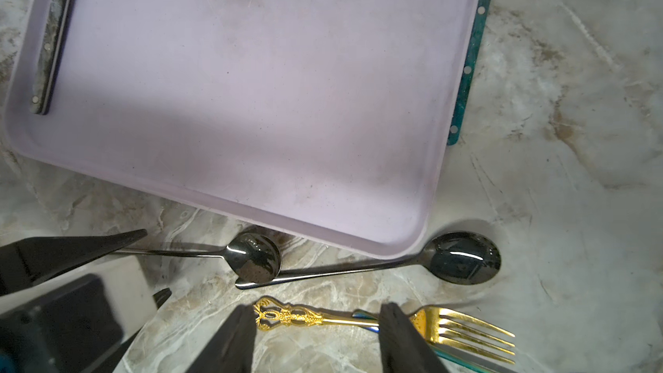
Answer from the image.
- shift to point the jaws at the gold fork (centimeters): right: 9.8 and down: 11.5
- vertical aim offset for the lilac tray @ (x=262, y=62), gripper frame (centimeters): up: 6.1
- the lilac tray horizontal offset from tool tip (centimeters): left: 5.2
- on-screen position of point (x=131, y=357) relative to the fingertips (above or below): below
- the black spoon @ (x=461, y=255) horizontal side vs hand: right
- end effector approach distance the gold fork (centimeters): 7.9
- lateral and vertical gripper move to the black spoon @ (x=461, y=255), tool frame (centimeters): right: 10.8 and down: 5.9
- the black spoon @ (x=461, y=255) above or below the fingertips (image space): above
